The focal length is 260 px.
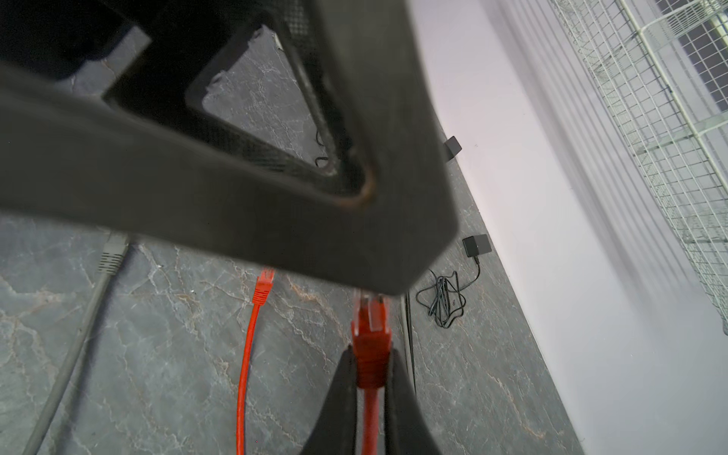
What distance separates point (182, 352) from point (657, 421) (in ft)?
2.440

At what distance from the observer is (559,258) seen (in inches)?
19.97

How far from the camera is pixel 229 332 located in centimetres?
24.1

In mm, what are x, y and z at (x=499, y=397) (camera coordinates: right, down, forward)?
(217, 276, 423)

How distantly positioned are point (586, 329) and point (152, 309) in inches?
26.87

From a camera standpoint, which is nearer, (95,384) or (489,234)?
(95,384)

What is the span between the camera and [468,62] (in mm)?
555

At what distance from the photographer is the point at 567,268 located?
19.75 inches

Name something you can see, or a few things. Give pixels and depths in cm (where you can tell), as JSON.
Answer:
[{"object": "grey cable", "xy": [79, 334]}, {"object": "red plug", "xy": [370, 327], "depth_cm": 8.7}, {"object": "red cable", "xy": [368, 417]}]

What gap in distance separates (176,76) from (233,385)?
0.247 meters

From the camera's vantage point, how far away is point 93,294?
198 millimetres

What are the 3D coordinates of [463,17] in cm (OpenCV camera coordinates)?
(20.3, -40.2, 54.6)

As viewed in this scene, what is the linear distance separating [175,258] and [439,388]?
357 mm

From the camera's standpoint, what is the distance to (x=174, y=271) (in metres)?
0.233

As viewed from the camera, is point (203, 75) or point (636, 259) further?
point (636, 259)

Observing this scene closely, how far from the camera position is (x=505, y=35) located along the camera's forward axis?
50.1 centimetres

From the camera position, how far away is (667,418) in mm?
441

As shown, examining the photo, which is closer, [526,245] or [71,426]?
[71,426]
